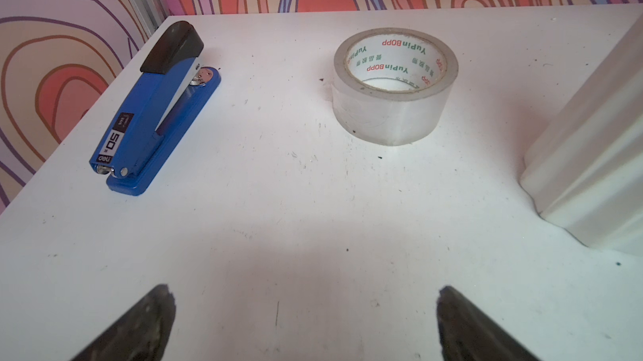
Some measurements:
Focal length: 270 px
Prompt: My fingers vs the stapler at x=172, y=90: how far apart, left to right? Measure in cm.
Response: Close to 11.2 cm to the left.

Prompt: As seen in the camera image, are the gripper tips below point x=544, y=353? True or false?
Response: False.

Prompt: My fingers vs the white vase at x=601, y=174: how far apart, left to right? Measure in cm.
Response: Close to 15.5 cm to the right.

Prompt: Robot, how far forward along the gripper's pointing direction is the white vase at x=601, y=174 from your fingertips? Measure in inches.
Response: It's 2.1 in.

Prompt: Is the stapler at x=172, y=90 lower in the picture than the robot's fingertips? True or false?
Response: False.

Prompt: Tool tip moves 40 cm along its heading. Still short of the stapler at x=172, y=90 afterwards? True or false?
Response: false

